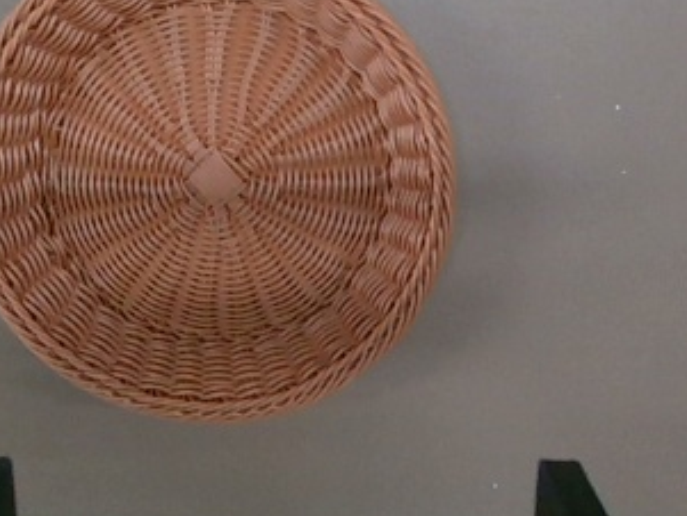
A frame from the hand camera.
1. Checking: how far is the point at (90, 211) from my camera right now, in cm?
56.6cm, roughly.
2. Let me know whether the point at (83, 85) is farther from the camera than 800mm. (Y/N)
N.
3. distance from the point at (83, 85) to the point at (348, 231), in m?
Somewhere around 0.190m.
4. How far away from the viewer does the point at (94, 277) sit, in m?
0.575m, roughly.
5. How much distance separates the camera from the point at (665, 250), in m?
Around 0.591m.
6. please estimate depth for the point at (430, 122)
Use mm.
Around 508mm.
